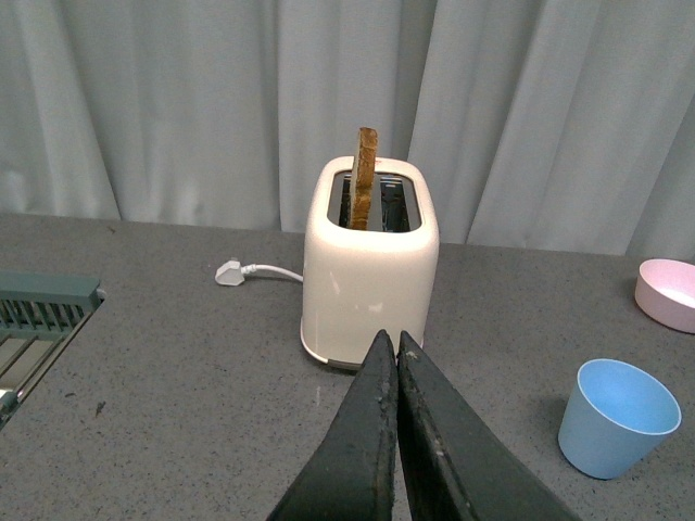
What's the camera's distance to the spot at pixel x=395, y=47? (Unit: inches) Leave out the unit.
22.5
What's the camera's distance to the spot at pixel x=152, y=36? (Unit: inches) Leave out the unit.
22.8
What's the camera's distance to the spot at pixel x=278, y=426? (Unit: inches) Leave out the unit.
16.0
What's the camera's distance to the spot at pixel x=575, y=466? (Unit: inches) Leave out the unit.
15.1
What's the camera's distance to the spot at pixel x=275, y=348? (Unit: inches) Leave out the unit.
19.4
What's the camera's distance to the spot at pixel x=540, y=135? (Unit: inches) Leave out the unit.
23.6
